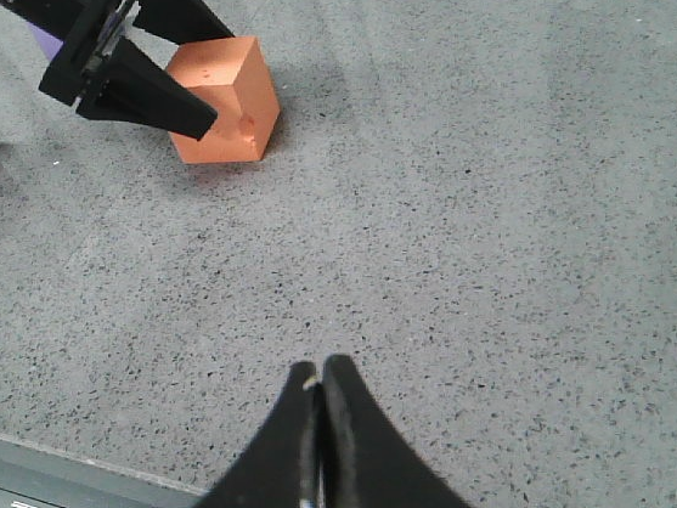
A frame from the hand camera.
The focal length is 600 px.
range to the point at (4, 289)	37.5 centimetres
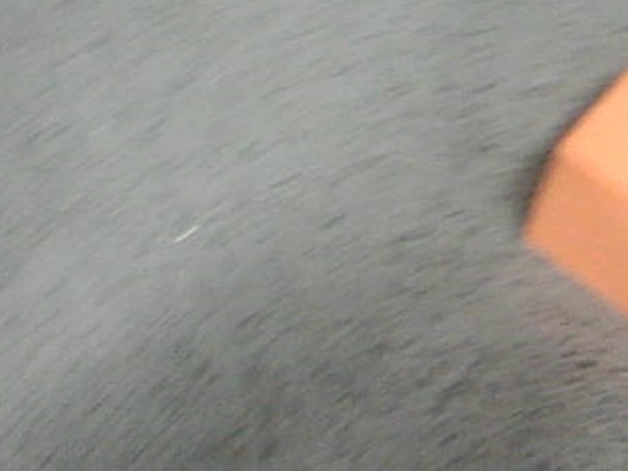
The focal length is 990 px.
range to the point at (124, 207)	33.4 centimetres
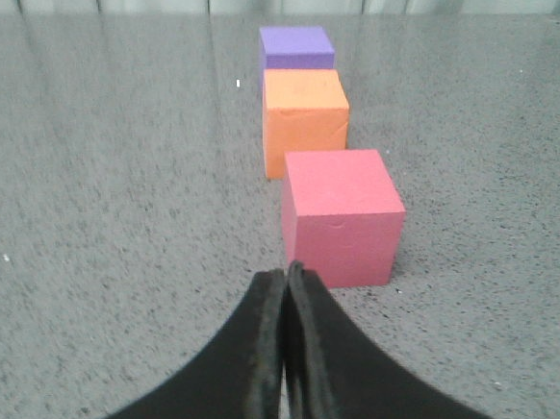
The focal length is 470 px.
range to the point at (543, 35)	61.7 centimetres
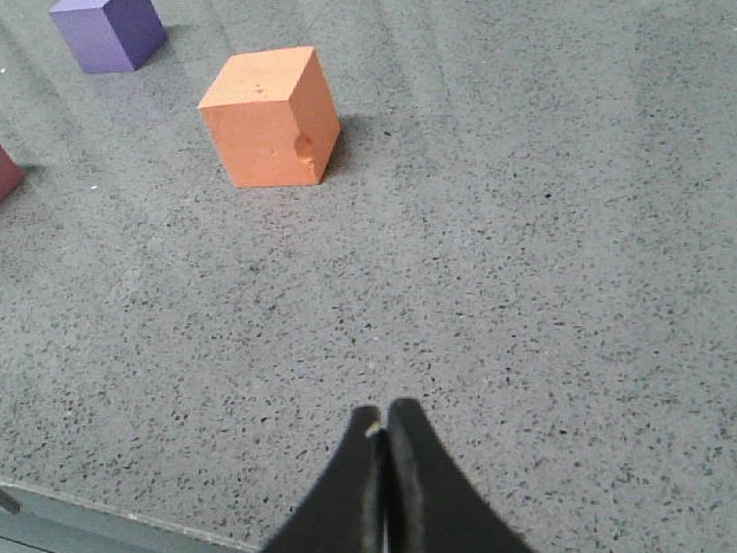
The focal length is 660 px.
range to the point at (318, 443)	28.8 centimetres
